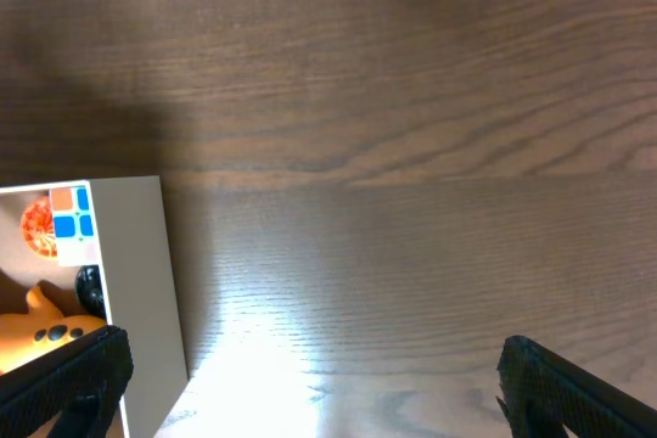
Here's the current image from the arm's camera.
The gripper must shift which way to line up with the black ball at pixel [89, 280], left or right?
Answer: Left
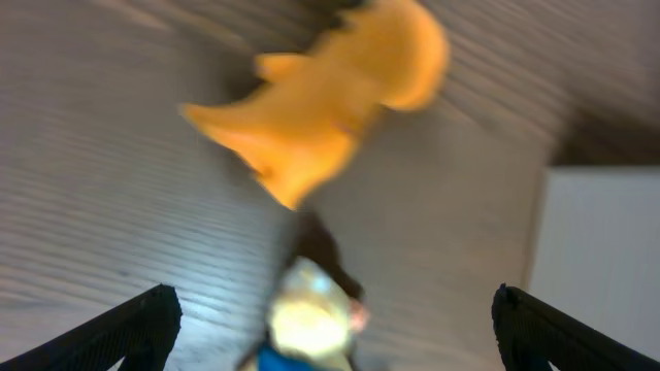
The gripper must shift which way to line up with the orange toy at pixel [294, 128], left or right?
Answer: Left
